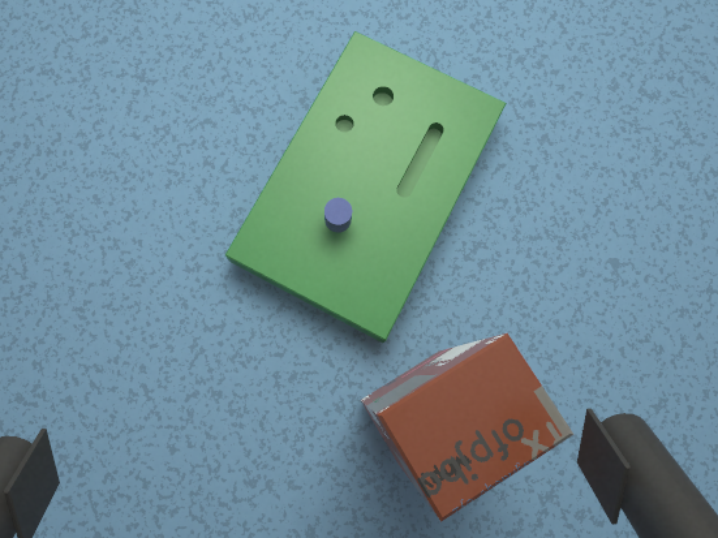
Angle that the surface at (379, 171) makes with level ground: 0 degrees
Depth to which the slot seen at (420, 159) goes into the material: 0.6 cm
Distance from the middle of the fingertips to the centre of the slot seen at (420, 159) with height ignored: 9.9 cm
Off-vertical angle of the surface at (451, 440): 90 degrees
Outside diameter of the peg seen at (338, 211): 1.0 cm
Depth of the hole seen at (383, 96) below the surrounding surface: 0.5 cm
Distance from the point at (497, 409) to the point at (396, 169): 11.7 cm
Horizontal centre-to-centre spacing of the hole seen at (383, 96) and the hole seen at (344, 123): 1.9 cm
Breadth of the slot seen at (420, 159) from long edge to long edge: 0.6 cm
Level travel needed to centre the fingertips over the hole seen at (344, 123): 10.8 cm
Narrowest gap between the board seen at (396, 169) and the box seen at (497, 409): 1.3 cm
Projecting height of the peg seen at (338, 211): 1.2 cm
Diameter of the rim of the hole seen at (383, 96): 0.8 cm
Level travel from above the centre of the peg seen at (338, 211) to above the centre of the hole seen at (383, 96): 5.3 cm
